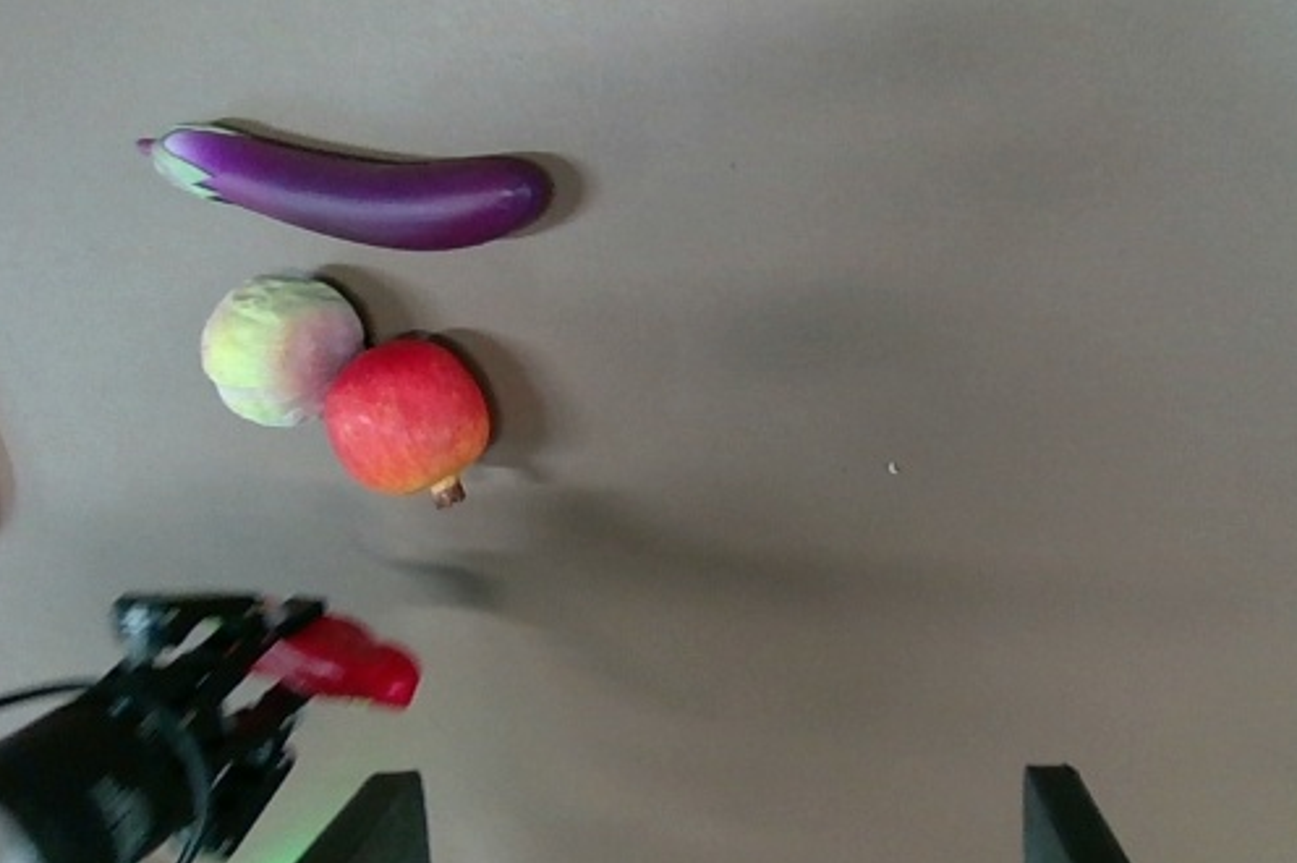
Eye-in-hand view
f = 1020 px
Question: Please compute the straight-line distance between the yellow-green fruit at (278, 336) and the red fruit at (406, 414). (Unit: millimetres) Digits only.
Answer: 75

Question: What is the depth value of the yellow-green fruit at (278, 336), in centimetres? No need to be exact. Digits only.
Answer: 49

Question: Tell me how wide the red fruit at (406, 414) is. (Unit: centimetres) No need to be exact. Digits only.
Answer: 8

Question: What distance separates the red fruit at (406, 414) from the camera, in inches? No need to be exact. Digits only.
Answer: 19

